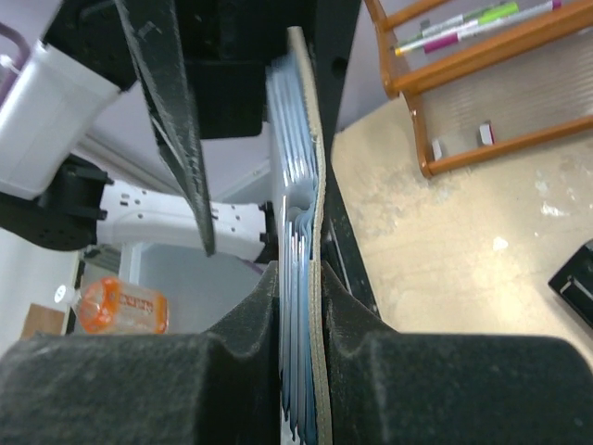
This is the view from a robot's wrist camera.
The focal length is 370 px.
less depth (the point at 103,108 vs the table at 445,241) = the point at 103,108
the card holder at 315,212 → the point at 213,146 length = 68 centimetres
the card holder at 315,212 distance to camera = 11 centimetres
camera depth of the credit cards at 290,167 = 11 centimetres
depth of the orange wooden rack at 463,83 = 58 centimetres
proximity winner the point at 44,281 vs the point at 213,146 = the point at 213,146
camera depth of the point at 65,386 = 3 centimetres
